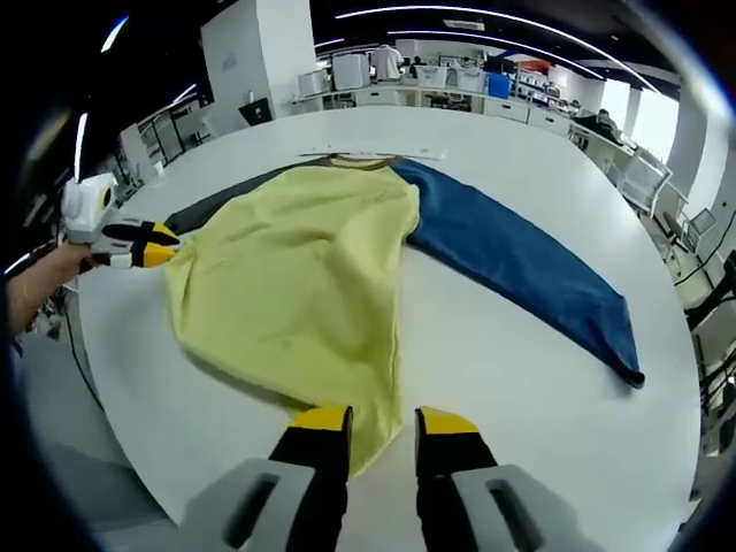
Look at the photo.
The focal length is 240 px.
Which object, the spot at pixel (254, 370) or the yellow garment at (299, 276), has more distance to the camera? The yellow garment at (299, 276)
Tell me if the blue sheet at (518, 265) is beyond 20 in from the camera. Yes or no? No
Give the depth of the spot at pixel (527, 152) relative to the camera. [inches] 16.0 in
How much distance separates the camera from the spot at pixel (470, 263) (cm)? 19.9 cm
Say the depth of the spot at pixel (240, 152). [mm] 561 mm
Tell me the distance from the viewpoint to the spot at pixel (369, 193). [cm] 27.7 cm
